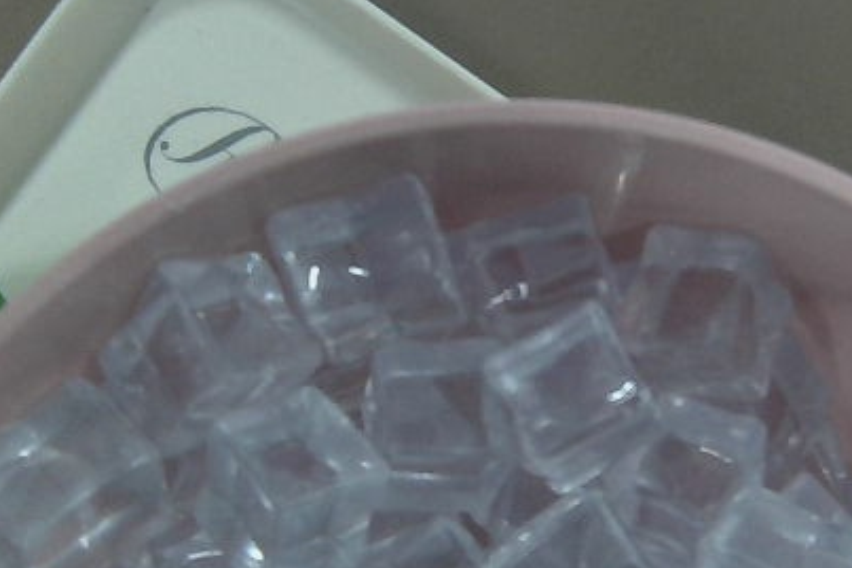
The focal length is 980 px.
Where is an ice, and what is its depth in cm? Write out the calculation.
Location: (573, 398)
Opposite edges: (534, 333), (608, 466)
Span in the image = sqrt((608 - 534)^2 + (466 - 333)^2) = 152 px
True span ≈ 2.5 cm
Distance = focal length * true span / span in the image = 980 * 2.5 / 152 = 16.1 cm
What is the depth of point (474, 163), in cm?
14.2
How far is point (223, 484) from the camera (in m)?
0.149
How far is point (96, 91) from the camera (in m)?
0.230
